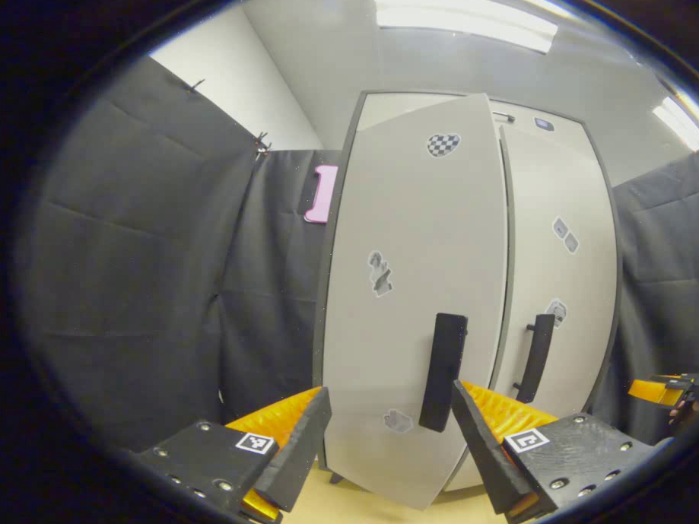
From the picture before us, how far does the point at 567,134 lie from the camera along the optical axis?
1.047ft

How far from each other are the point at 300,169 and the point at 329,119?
5.091 feet

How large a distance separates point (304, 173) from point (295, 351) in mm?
966

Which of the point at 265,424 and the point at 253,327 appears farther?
the point at 253,327

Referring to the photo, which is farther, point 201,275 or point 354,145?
point 201,275

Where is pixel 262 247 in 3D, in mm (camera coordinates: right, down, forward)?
(-414, -78, 1103)

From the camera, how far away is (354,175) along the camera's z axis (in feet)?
1.318

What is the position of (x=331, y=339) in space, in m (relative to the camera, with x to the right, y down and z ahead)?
(-0.033, 0.142, 0.376)

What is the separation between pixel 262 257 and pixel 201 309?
16.26 inches

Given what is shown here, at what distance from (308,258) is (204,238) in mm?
515

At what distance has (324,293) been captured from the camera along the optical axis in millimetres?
396

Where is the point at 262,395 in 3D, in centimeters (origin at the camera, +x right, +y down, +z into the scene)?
(-46.1, 74.3, 98.5)

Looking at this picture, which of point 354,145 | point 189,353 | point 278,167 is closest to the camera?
point 354,145

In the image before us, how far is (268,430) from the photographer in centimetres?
8.2

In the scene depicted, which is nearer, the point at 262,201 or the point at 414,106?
the point at 414,106

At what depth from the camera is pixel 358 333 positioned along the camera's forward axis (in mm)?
341

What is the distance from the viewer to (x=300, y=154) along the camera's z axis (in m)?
1.169

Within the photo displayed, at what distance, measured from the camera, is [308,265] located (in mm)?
1057

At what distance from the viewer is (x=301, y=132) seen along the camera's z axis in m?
2.133

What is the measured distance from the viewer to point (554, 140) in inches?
12.93

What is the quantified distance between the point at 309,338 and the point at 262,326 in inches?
9.27

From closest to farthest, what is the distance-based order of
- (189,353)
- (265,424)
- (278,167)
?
(265,424), (189,353), (278,167)

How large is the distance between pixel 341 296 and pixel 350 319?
0.042 m
